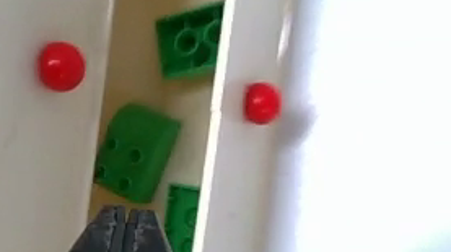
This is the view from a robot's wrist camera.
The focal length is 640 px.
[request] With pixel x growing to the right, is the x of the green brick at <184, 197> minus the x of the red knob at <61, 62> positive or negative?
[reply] positive
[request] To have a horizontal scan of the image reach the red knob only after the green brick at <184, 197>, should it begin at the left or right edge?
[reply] right
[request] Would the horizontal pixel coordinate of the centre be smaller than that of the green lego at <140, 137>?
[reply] no
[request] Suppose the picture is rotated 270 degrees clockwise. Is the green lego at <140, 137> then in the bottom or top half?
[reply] bottom
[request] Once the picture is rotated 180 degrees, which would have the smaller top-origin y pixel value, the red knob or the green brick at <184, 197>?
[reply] the green brick
